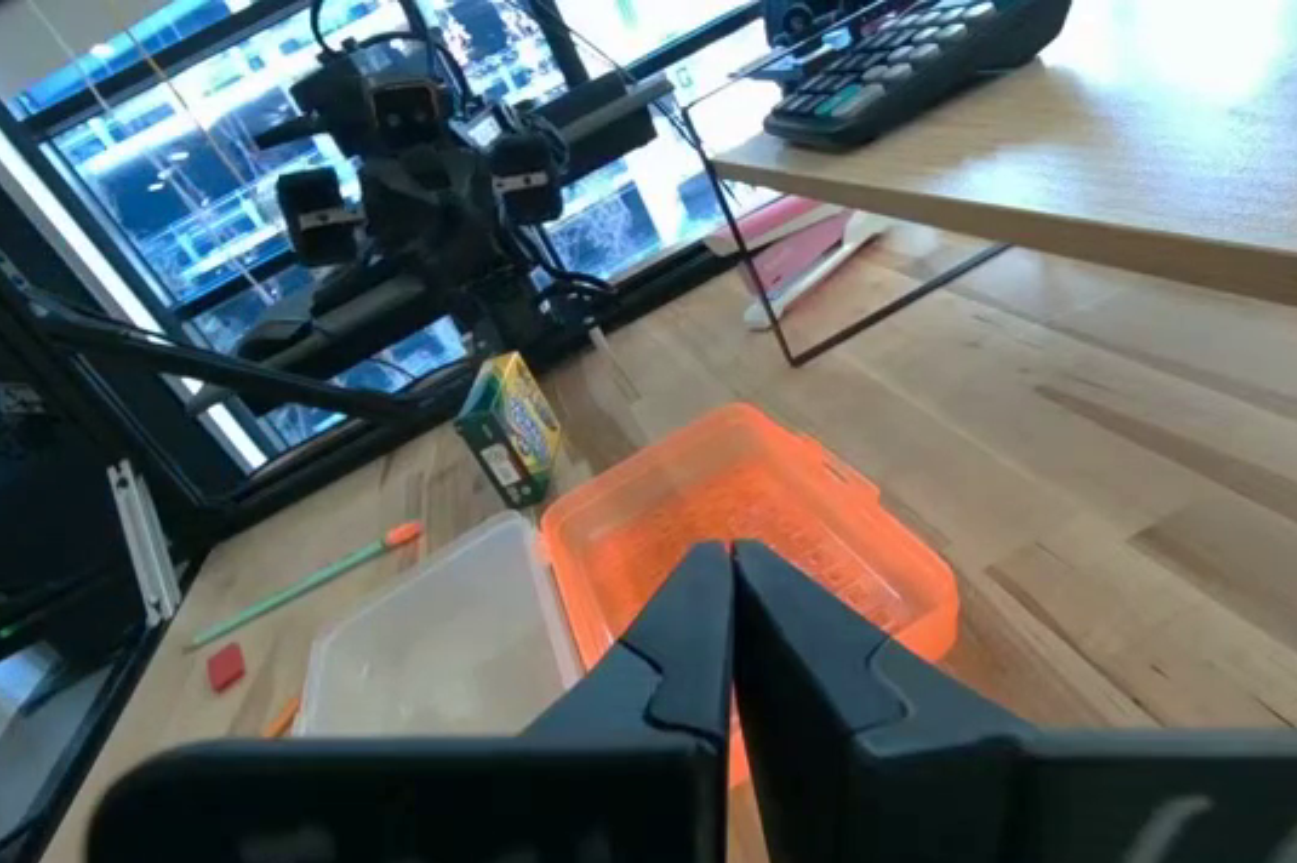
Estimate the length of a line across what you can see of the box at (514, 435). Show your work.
Physical size: about 8.9 cm
Opposite edges: (477, 374), (546, 489)
Size in pixels = sqrt((546 - 477)^2 + (489 - 374)^2) = 134 px
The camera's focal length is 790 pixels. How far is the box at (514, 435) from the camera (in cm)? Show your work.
Depth = focal length * physical size / size in pixels = 790 * 8.9 / 134 = 52.5 cm
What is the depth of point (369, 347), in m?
1.06
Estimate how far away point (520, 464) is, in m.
0.52
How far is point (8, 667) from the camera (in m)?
0.68
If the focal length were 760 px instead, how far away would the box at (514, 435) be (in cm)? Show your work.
Depth = focal length * physical size / size in pixels = 760 * 8.9 / 134 = 50.5 cm
